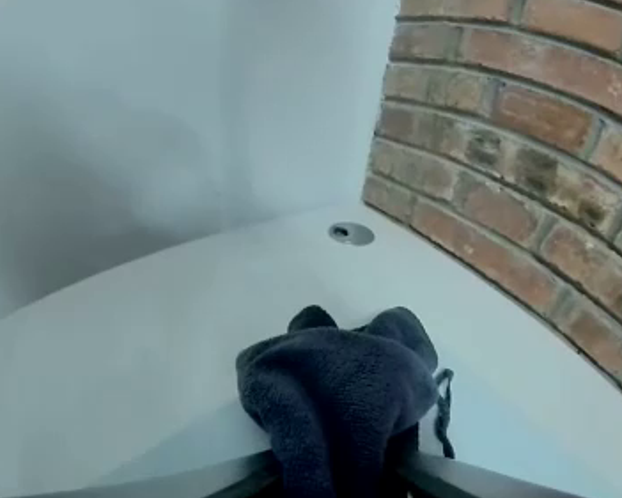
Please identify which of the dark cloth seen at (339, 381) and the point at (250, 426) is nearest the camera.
the dark cloth seen at (339, 381)
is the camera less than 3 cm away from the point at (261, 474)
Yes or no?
no
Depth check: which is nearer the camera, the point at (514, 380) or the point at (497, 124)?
the point at (514, 380)
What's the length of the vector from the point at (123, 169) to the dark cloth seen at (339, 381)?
33.2 cm
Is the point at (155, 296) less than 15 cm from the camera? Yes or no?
no
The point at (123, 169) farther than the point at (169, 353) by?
8.4 cm
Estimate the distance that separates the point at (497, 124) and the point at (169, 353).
41.1 cm
